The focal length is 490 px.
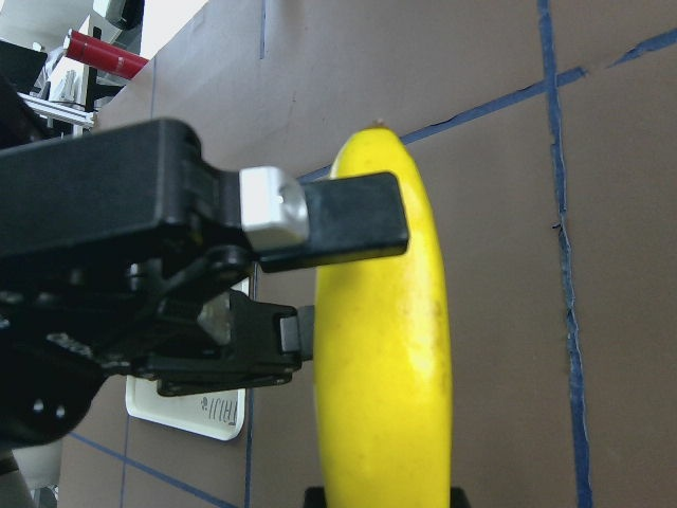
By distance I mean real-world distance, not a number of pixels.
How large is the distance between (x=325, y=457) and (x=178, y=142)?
0.101m

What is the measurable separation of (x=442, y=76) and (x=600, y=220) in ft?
0.664

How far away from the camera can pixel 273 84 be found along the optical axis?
2.195 ft

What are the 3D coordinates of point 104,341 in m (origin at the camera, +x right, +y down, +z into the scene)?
(-0.077, 0.029, 0.160)

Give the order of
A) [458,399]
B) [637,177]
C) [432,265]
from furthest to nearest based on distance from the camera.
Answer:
[458,399], [637,177], [432,265]

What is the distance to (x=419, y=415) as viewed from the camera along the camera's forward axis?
5.47 inches

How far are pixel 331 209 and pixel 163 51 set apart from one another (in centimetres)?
101.6

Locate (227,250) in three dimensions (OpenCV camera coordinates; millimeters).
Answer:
(-29, -1, 129)

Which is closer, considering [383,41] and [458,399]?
[458,399]

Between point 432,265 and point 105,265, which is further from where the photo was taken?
point 432,265

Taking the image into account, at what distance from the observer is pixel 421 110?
46.7 centimetres

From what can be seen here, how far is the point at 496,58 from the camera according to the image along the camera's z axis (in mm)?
413

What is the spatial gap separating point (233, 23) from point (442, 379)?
78.0 cm

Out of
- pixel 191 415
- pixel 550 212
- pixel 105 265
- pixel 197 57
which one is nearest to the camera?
pixel 105 265

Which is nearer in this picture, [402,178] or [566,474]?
[402,178]

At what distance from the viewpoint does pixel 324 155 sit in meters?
0.568

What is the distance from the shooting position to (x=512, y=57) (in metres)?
0.402

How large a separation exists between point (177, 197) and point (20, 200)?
0.038 m

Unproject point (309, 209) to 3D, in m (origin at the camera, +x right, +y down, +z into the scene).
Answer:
(-0.008, -0.012, 0.135)

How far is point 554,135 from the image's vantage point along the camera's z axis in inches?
14.46

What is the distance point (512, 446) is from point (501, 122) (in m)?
0.253

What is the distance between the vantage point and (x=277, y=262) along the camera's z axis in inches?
5.30

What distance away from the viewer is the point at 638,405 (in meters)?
0.305
